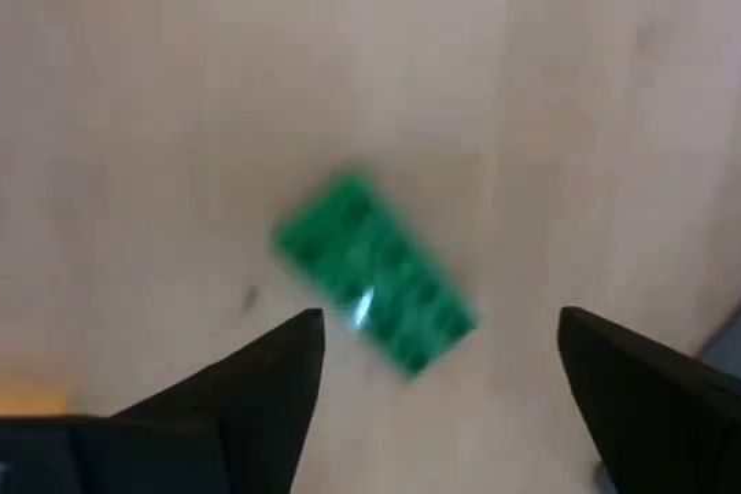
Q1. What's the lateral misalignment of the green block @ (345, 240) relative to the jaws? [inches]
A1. left: 1.0 inches

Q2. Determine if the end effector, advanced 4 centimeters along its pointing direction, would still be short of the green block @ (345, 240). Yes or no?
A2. no

